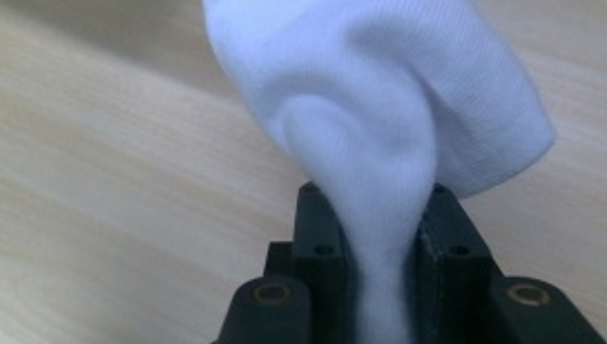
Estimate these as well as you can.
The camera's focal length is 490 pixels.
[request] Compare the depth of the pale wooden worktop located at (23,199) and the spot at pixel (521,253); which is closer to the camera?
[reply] the spot at pixel (521,253)
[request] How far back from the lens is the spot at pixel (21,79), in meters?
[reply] 0.196 m
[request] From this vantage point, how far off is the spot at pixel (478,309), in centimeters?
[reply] 7.3 cm
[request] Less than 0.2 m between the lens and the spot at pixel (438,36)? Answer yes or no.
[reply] yes
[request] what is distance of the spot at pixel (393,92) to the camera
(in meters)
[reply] 0.084 m
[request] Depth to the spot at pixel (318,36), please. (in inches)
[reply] 3.2 in
